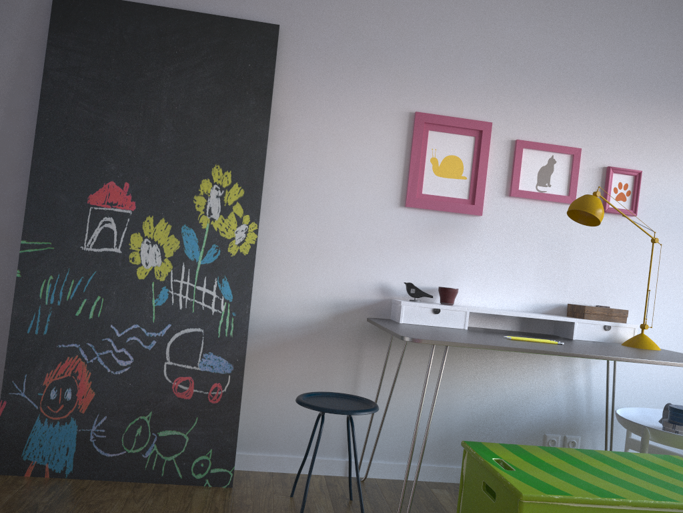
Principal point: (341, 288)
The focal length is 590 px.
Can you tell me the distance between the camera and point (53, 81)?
2.48 meters

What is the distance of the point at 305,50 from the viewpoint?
268cm

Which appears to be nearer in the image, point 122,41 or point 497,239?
point 122,41

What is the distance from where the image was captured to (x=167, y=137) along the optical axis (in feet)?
8.30

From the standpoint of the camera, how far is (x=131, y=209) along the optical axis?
249 cm

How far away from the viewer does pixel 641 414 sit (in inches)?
109

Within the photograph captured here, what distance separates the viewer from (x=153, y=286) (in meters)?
2.49

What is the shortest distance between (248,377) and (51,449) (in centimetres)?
85

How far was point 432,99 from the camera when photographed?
2758 mm

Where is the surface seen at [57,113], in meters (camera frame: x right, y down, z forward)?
(-1.19, -0.73, 2.47)

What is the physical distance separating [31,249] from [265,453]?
52.7 inches

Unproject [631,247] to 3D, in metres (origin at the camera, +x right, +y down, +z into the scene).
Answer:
(1.43, -0.20, 2.91)

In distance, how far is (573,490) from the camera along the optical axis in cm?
161

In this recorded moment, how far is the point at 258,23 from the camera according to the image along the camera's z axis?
8.57ft

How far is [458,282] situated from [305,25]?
138 centimetres

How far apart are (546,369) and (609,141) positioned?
115 cm

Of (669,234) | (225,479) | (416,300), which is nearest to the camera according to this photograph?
(225,479)

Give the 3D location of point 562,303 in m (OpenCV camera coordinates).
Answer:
(1.08, 0.07, 2.88)

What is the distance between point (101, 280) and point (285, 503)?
3.89 feet

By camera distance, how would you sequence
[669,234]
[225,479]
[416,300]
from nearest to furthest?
1. [225,479]
2. [416,300]
3. [669,234]

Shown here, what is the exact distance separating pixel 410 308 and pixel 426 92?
3.35 ft

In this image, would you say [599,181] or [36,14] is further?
[599,181]

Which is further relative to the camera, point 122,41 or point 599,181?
point 599,181
